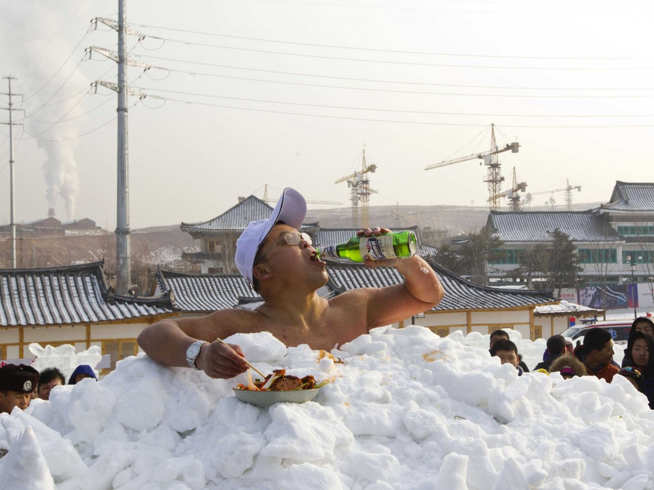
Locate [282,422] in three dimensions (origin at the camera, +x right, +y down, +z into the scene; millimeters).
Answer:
(-124, 495, 1762)

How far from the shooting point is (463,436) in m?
1.92

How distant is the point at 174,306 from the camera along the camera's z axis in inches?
564

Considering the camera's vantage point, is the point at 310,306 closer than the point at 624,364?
Yes

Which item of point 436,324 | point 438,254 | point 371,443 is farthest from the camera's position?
point 438,254

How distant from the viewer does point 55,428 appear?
6.68ft

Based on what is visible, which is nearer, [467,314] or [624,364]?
[624,364]

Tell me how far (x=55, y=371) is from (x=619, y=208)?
35.7m

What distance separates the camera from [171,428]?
76.0 inches

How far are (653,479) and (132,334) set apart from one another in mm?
12885

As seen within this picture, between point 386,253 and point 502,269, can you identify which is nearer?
point 386,253

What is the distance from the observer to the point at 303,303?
251 centimetres

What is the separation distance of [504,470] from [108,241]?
2714 inches

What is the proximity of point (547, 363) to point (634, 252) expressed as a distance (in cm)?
3389

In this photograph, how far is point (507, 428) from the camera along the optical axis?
199 cm

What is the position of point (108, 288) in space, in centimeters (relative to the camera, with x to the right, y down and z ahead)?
(-479, 95, 1383)

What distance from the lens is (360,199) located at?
243 ft

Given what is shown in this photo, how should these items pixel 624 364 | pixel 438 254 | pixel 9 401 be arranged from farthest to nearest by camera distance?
pixel 438 254 → pixel 624 364 → pixel 9 401

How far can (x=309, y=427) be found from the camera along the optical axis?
5.79 feet

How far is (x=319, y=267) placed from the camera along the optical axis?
2.53m

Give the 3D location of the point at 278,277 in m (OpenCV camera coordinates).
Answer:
(-0.19, 0.13, 2.51)

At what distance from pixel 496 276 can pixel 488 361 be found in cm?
3136

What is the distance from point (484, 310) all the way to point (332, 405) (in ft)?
46.9
